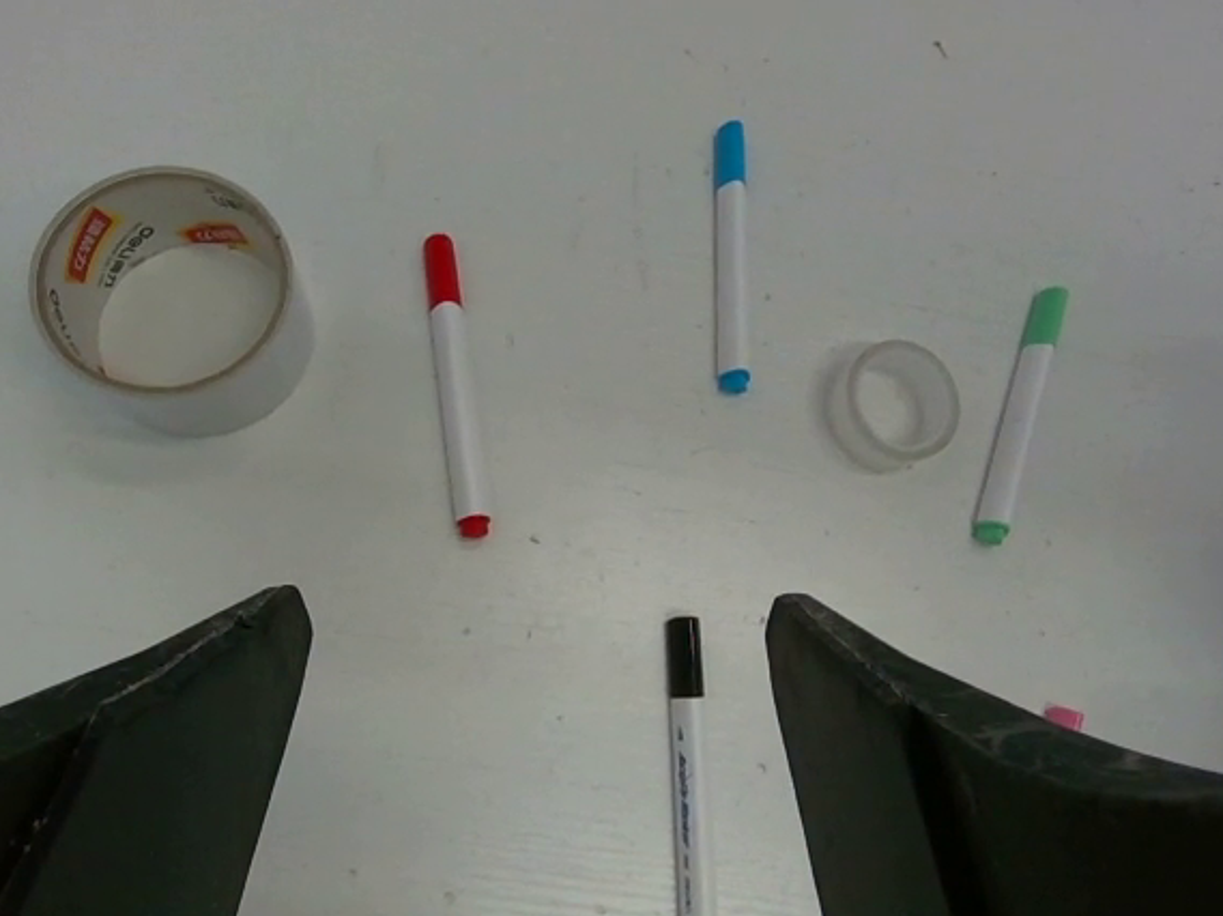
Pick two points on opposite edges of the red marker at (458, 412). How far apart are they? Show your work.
Physical size ~ 12.3 cm
Edge pixels: (434, 235), (475, 537)
Apparent size = sqrt((475 - 434)**2 + (537 - 235)**2) = 305 px
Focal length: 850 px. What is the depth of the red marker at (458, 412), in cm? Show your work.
Distance from the camera = focal length * physical size / apparent size = 850 * 12.3 / 305 = 34.3 cm
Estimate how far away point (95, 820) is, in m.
0.084
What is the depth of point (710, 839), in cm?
30.5
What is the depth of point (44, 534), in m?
0.302
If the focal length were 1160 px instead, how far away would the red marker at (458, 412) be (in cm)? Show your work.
Distance from the camera = focal length * physical size / apparent size = 1160 * 12.3 / 305 = 46.8 cm
